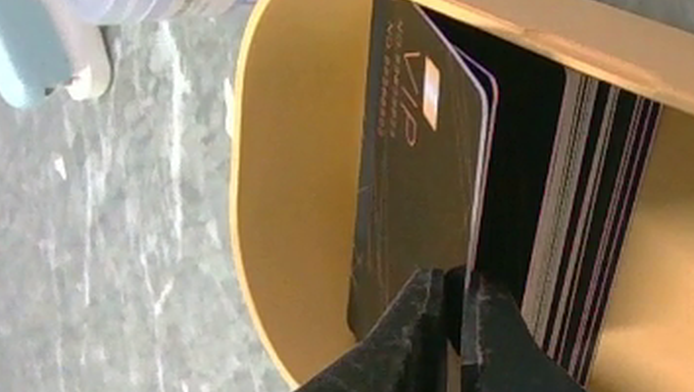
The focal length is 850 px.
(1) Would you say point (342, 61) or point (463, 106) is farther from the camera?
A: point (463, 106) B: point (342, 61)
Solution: B
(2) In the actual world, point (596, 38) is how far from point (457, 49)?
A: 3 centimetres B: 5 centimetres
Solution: A
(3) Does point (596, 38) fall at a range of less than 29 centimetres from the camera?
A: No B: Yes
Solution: B
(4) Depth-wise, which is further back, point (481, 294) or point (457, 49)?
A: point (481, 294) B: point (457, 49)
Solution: B
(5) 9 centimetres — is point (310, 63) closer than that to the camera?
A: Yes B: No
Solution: B
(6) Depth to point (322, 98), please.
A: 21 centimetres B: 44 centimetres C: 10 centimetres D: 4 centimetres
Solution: A
